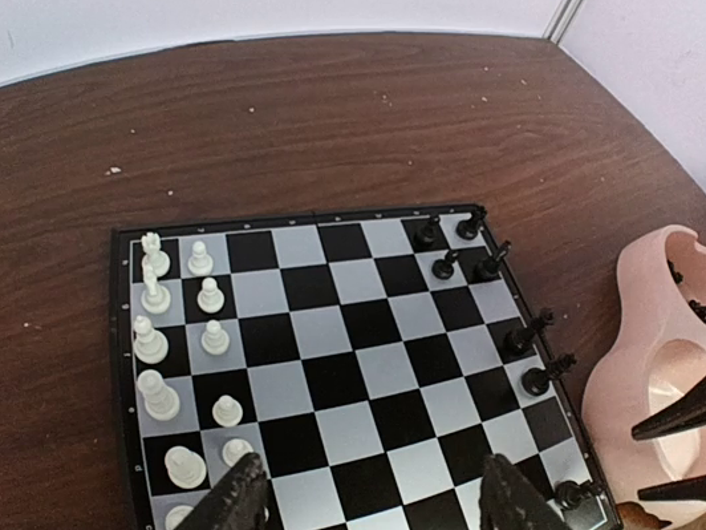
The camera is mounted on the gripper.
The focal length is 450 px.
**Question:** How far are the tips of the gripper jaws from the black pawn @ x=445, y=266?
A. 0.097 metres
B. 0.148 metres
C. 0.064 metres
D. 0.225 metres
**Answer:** D.

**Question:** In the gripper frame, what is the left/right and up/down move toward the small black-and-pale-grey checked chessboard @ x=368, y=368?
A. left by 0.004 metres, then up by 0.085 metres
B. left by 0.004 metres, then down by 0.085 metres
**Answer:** B.

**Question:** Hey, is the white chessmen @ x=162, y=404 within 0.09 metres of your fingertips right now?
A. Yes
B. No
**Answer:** B.

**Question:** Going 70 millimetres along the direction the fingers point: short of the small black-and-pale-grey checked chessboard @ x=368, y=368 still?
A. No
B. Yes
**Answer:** B.

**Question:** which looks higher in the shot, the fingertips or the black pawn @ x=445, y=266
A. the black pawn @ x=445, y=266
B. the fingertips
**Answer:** A.

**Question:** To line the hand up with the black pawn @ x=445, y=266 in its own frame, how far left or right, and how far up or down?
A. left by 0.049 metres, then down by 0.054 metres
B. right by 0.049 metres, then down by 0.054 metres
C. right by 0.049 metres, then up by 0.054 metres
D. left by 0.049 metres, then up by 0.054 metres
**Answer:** B.

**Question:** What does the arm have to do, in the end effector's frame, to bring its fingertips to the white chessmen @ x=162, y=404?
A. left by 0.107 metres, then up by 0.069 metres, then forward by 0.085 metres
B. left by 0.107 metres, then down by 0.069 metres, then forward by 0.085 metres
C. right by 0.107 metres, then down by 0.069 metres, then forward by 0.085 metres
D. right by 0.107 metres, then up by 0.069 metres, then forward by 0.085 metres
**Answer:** B.

